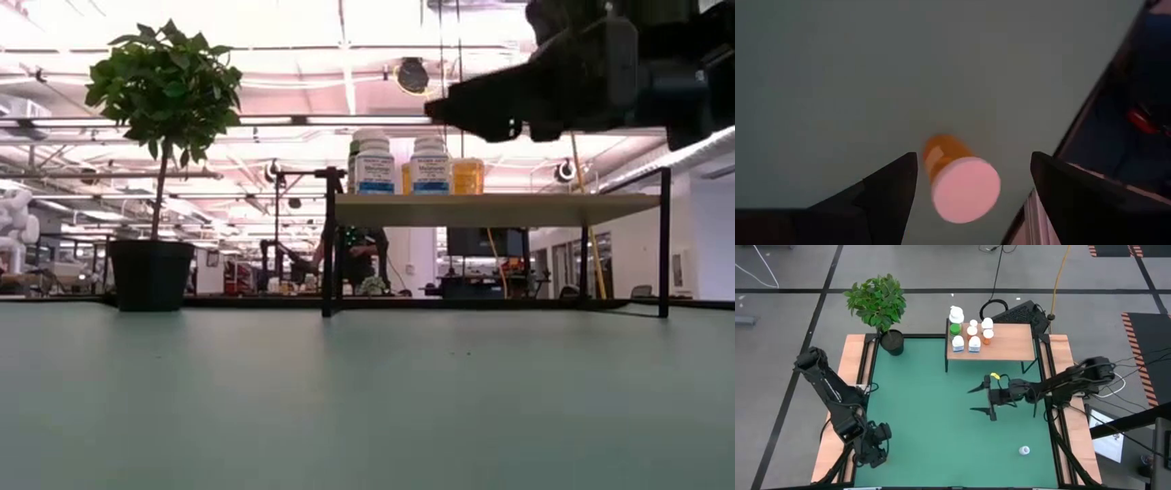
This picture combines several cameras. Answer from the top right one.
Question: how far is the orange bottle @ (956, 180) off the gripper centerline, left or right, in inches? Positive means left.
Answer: +0.4

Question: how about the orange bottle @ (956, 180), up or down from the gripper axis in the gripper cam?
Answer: down

